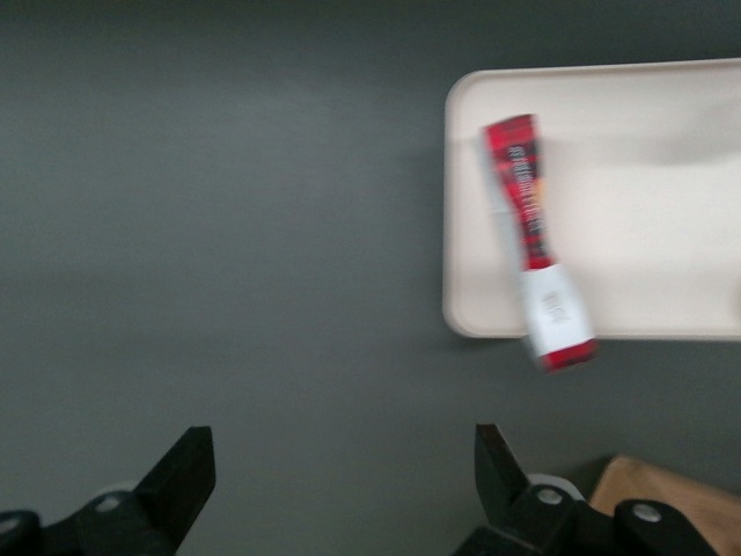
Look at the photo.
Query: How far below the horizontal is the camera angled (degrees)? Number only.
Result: 77
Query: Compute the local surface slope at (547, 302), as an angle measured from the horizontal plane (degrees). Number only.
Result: 4
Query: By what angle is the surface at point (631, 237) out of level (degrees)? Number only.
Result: 0
